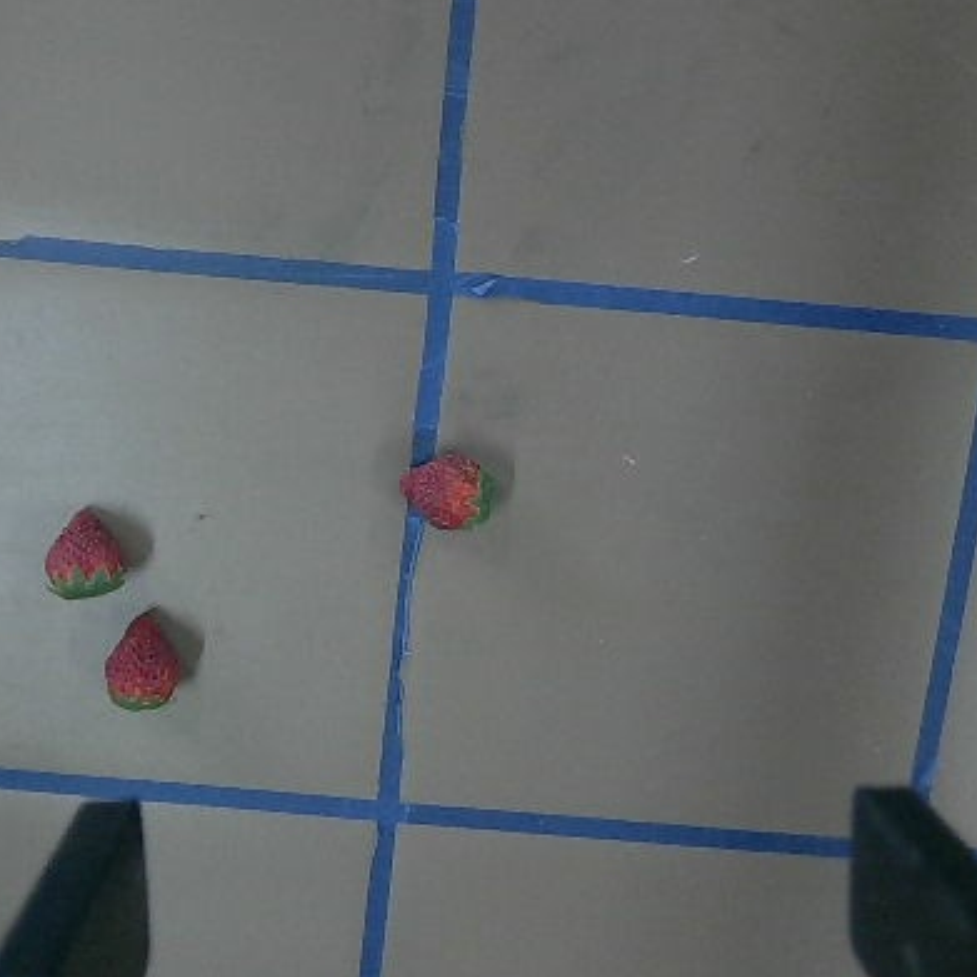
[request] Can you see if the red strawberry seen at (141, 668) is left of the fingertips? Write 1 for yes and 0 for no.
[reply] 1
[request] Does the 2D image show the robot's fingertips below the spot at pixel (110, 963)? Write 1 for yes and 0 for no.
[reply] 0.
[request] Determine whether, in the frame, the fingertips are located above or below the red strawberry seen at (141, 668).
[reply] Below.
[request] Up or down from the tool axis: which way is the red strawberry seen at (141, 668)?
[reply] Down.
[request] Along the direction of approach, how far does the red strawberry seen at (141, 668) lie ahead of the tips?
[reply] Approximately 12.5 in.
